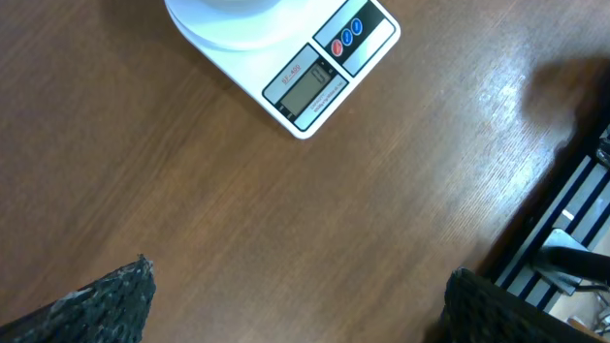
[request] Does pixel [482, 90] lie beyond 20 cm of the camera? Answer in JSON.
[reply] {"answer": true}
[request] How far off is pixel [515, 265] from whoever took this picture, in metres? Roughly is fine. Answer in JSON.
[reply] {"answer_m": 0.30}
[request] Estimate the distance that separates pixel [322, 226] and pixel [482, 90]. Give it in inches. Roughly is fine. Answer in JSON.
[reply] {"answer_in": 9}
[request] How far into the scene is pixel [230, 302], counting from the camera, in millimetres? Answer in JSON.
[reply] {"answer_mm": 306}
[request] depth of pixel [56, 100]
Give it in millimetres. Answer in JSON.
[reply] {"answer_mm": 309}
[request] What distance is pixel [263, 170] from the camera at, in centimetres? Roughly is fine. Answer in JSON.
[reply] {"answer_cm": 31}
